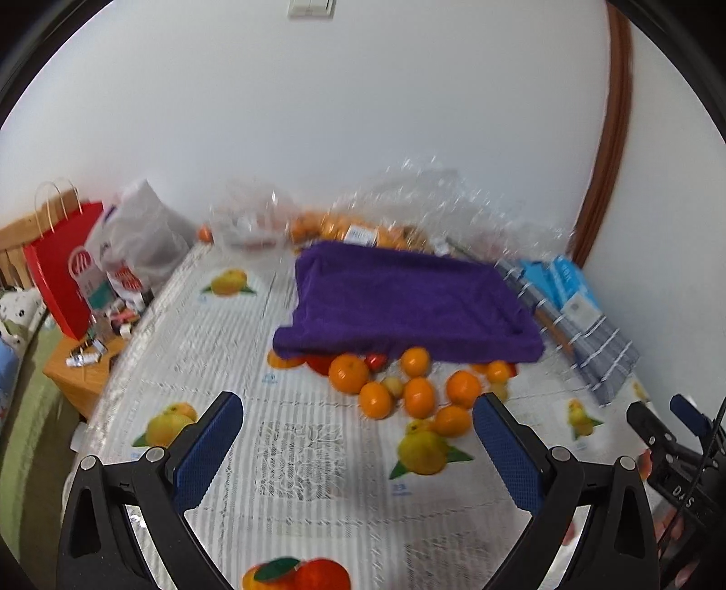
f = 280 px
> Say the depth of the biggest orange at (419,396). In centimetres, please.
Close to 25.5 cm.
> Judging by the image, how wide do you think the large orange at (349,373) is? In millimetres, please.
Something like 39 mm.
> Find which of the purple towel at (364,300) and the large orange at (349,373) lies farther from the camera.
The purple towel, I'd say.
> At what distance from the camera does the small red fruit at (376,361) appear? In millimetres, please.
I'd estimate 302 mm.
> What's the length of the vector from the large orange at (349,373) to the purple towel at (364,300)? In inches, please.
Around 5.9 in.
